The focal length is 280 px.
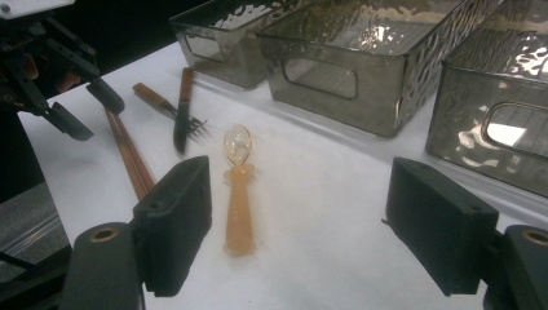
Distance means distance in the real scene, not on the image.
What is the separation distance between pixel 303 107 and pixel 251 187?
11.2cm

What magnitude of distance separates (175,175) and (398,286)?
0.144 m

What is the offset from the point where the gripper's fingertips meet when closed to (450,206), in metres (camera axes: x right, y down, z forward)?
(0.035, 0.006, -0.043)

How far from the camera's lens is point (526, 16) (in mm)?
322

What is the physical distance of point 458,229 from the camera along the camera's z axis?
0.220ft

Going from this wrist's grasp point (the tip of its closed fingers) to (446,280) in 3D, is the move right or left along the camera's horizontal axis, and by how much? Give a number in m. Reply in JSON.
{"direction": "right", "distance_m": 0.036}

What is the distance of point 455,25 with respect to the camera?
246 mm

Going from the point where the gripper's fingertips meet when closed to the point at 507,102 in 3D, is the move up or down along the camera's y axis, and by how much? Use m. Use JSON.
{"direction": "up", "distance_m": 0.036}

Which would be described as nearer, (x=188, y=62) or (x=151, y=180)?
(x=151, y=180)

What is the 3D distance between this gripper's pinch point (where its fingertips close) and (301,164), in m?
0.134

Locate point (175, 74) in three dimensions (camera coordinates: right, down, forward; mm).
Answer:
(-154, -127, 440)

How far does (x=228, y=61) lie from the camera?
1.144 feet

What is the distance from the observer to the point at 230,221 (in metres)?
0.198

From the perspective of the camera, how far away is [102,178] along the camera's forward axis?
0.922 ft

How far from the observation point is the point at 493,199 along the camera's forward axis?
0.188 meters

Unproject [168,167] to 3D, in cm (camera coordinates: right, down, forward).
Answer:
(-10.3, 1.2, 27.6)

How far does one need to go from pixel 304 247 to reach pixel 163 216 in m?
0.139

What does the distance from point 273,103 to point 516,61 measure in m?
0.264

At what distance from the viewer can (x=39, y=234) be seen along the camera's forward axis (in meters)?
1.116

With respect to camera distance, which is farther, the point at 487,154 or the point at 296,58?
the point at 296,58

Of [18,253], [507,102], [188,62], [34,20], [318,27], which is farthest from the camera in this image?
[18,253]

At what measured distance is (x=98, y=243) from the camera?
0.062m

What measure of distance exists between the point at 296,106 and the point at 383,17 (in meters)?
0.257

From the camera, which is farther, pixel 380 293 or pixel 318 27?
pixel 318 27

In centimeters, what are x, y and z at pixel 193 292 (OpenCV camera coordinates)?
(-5.1, 8.8, 17.9)

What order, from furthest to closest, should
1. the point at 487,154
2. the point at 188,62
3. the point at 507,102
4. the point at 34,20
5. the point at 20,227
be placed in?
the point at 20,227 → the point at 188,62 → the point at 34,20 → the point at 487,154 → the point at 507,102

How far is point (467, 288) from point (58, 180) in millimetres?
355
